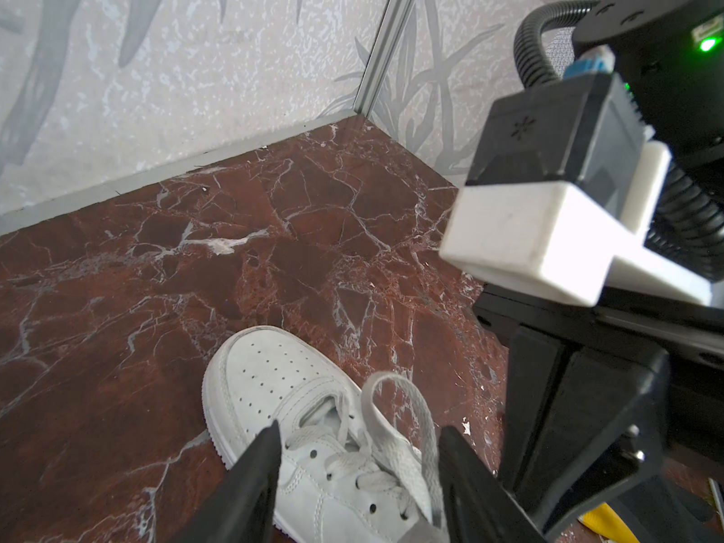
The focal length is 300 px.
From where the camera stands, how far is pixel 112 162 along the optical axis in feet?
1.042

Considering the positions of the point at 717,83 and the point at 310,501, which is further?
the point at 310,501

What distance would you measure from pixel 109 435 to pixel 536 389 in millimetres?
246

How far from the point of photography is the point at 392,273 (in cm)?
38.4

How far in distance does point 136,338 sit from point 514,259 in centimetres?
26.6

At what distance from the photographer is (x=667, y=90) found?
11.0 centimetres

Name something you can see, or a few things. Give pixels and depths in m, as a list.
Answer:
- table (114,282): 0.248 m
- shoe (284,376): 0.194 m

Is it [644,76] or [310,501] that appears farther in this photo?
[310,501]

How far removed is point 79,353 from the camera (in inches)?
8.32

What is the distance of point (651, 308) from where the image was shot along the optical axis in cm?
10.8

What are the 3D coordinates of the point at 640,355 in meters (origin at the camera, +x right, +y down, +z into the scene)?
(0.092, 0.026, 0.102)

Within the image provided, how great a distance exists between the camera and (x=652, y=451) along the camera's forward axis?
118 millimetres

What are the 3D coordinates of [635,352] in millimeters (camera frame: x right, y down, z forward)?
(92, 25, 103)

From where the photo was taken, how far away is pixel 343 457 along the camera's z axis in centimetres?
16.5

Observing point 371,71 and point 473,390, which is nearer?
point 473,390

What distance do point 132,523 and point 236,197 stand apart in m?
0.282

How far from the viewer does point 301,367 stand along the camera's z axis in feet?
0.664

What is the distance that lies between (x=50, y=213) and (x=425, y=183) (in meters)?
0.501
